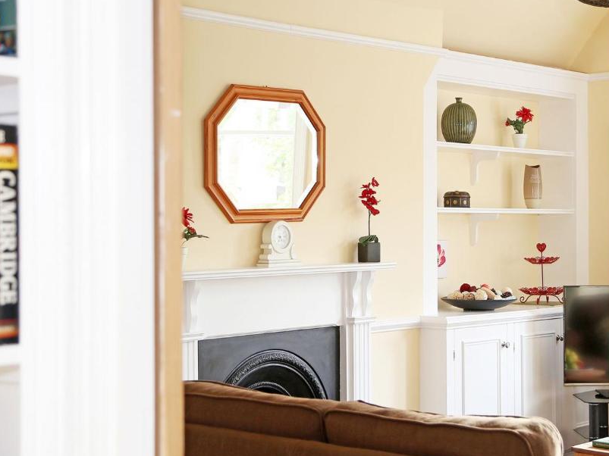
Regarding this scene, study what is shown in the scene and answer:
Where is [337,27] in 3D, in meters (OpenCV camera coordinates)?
(0.19, -1.13, 5.27)

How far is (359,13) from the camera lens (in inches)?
212

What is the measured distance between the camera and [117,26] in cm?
113

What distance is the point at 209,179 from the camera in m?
4.63

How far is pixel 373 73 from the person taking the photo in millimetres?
5444

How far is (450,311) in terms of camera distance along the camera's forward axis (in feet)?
19.8

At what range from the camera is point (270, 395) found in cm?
274

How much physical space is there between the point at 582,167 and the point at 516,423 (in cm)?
506

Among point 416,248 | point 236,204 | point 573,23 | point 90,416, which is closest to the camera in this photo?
point 90,416

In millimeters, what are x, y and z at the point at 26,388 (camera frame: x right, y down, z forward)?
(-329, 189, 1112)

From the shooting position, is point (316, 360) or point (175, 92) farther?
point (316, 360)

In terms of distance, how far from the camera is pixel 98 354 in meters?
1.12

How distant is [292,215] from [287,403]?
243cm

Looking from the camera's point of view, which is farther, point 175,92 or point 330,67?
point 330,67

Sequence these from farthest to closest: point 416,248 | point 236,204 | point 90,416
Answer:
1. point 416,248
2. point 236,204
3. point 90,416

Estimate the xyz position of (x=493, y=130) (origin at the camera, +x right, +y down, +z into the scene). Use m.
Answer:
(1.37, -0.70, 6.75)

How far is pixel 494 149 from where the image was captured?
6.29 meters

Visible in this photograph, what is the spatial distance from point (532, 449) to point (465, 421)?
0.21 metres

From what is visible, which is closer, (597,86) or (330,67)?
(330,67)

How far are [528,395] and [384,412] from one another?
3768 millimetres

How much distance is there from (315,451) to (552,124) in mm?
5197

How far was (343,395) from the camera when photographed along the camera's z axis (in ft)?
17.2

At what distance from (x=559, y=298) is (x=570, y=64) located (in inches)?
70.8
